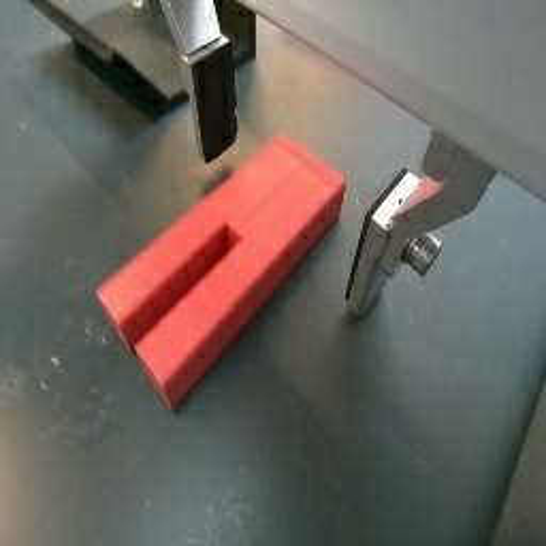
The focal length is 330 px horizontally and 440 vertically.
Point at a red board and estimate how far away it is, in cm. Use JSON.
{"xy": [280, 201], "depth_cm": 14.1}
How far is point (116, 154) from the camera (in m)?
0.18
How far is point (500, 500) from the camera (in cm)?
9.9
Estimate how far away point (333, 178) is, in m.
0.15
